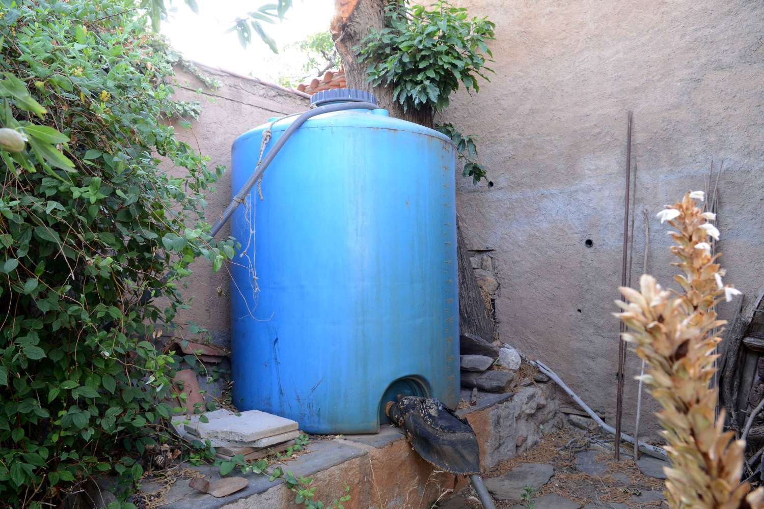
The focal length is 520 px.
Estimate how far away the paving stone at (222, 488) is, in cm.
181.6
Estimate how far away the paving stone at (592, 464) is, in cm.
315.8
